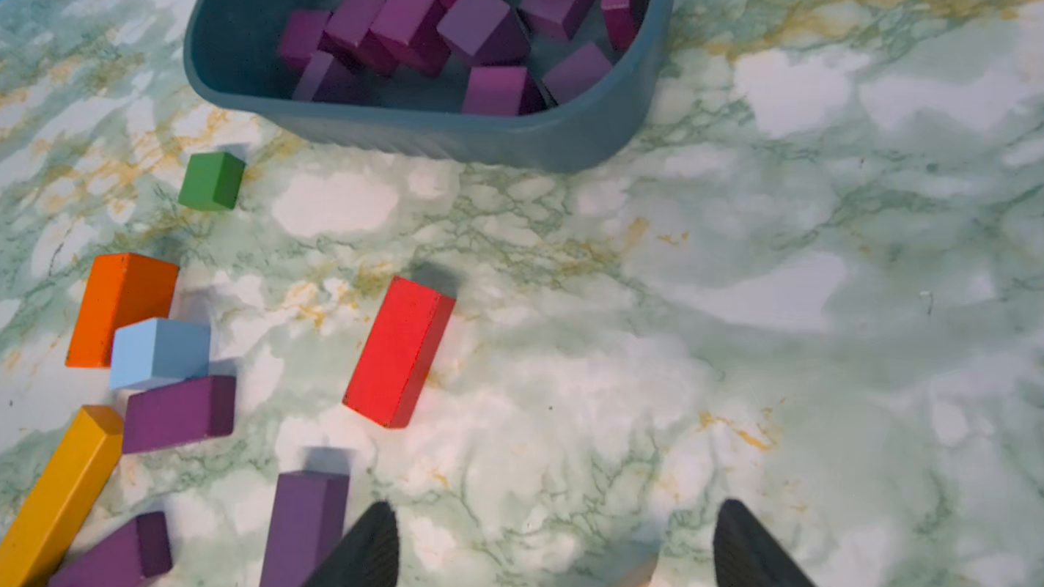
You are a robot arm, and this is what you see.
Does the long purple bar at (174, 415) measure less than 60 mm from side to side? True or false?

true

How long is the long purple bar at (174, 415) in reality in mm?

60

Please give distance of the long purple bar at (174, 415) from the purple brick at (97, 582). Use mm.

78

